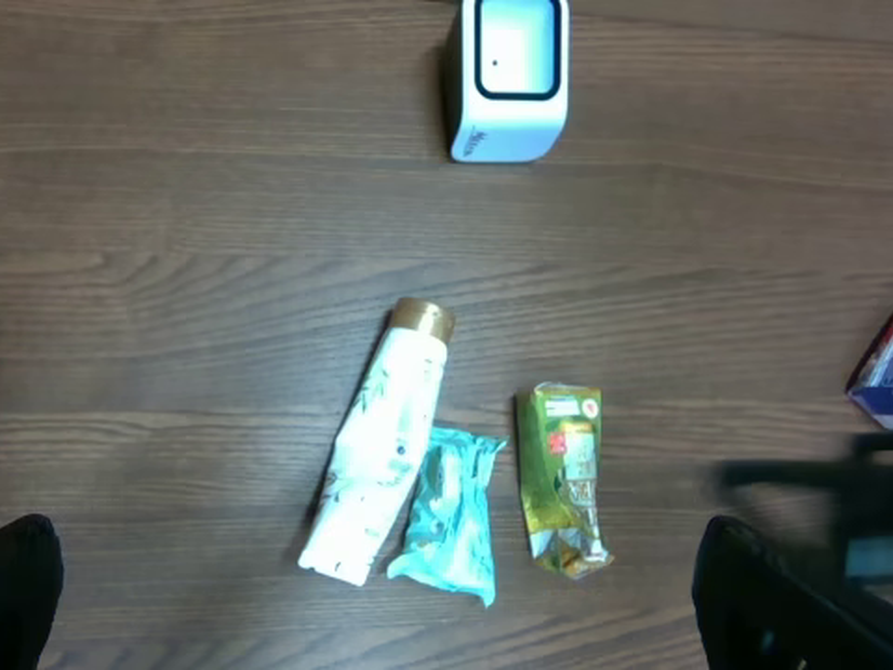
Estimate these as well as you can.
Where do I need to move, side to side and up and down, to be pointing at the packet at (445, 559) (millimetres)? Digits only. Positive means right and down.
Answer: (54, 256)
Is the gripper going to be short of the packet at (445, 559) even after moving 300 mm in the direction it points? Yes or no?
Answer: no
